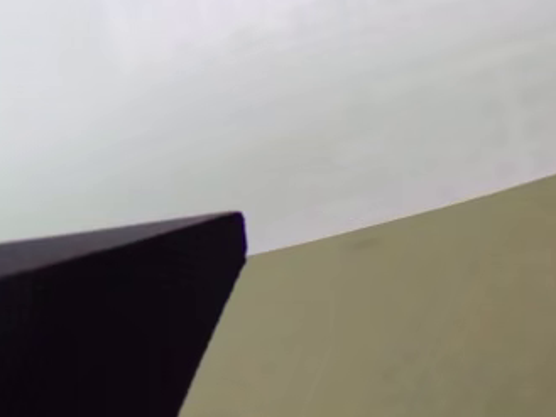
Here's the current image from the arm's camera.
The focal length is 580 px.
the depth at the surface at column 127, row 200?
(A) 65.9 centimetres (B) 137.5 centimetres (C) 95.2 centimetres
(A)
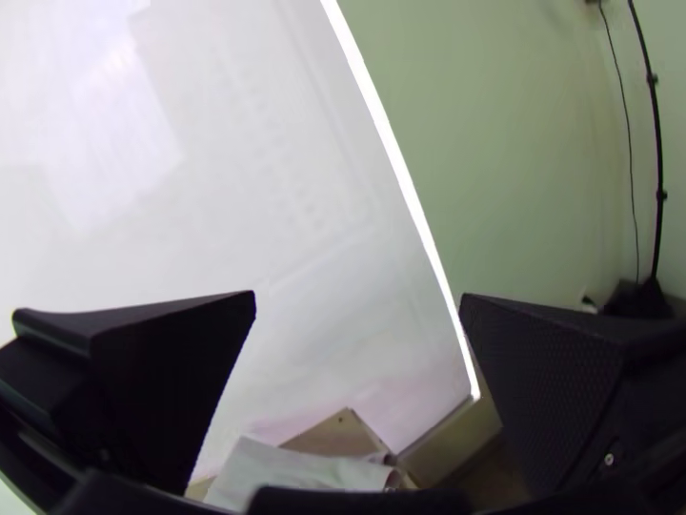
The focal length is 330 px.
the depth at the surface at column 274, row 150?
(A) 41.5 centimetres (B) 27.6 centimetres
(A)
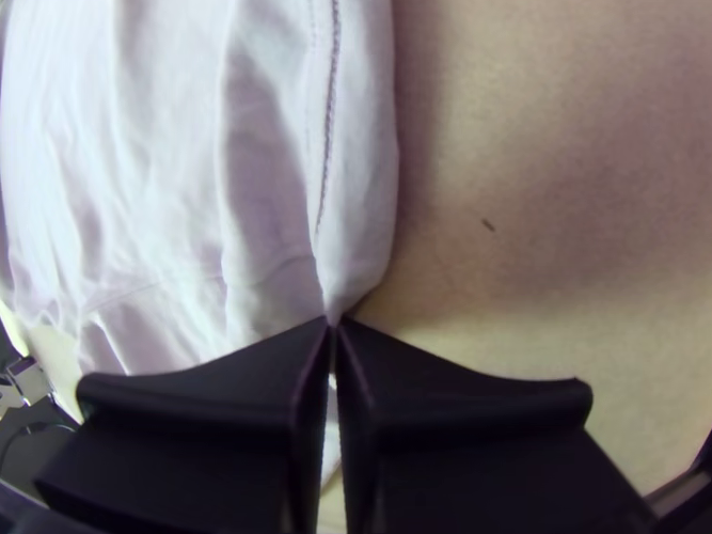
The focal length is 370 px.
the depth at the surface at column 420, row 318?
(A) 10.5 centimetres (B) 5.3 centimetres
(A)
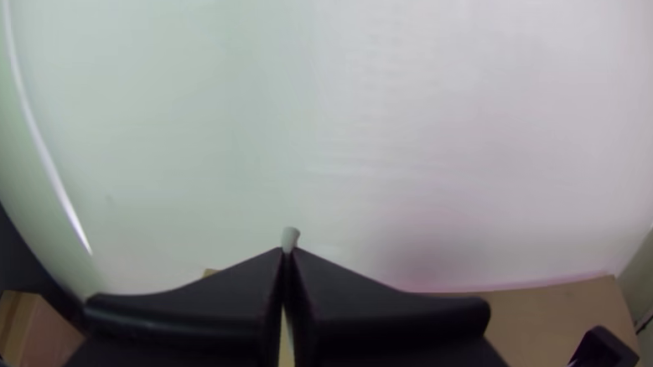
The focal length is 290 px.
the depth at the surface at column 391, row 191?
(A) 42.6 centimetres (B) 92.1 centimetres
(A)
